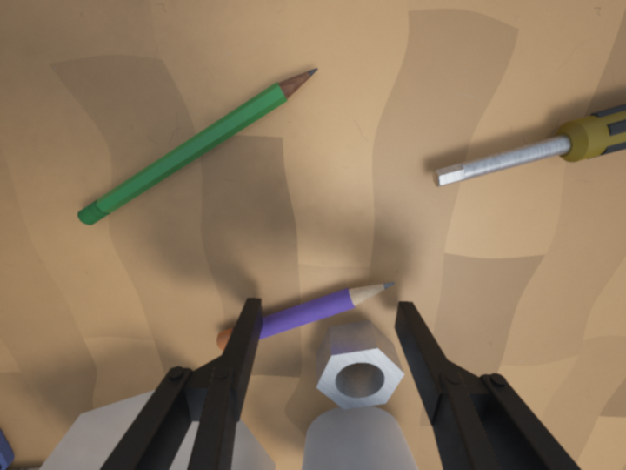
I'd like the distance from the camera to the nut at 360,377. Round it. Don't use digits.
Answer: Sixteen centimetres
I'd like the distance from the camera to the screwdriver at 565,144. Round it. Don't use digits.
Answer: Eleven centimetres
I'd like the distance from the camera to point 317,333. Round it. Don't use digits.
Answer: Sixteen centimetres
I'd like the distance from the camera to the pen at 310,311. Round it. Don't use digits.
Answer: Fourteen centimetres
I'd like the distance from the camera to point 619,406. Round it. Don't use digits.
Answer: Eighteen centimetres
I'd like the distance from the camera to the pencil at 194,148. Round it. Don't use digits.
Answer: Eleven centimetres
